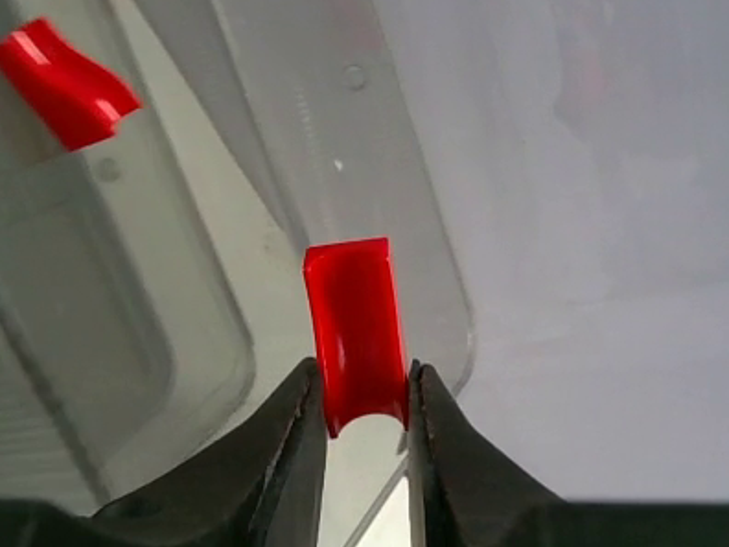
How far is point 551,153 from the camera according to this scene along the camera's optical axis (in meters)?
0.249

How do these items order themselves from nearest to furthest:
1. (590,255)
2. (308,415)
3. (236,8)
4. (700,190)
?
(308,415) → (700,190) → (590,255) → (236,8)

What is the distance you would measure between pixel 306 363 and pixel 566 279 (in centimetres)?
15.2

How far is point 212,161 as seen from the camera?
1.026 feet

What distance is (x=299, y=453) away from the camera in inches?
4.05

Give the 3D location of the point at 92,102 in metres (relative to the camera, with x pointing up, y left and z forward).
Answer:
(0.045, 0.072, 0.196)

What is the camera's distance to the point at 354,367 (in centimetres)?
13.8

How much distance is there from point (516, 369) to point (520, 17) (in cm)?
13.5

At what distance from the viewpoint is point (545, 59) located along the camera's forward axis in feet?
0.771

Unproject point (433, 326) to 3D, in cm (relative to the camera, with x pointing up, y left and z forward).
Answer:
(-2.2, -2.9, 29.8)

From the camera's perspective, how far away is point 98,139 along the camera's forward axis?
0.199 m

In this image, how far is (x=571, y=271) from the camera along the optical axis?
26.3 centimetres

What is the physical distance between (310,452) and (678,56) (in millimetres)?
172

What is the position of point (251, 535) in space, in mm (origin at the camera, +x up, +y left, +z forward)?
(-26, 11, 72)

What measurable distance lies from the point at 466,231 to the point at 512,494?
7.97 inches

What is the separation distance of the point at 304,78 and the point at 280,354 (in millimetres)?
121

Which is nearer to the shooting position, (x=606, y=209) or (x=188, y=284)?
(x=606, y=209)

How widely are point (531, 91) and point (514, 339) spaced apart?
0.098 metres

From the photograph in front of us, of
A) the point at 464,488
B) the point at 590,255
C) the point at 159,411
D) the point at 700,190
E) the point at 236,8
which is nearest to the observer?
the point at 464,488

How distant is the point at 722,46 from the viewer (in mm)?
208

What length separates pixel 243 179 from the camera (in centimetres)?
31.1

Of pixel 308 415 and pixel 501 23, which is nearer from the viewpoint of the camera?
pixel 308 415

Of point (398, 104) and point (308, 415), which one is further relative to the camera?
point (398, 104)
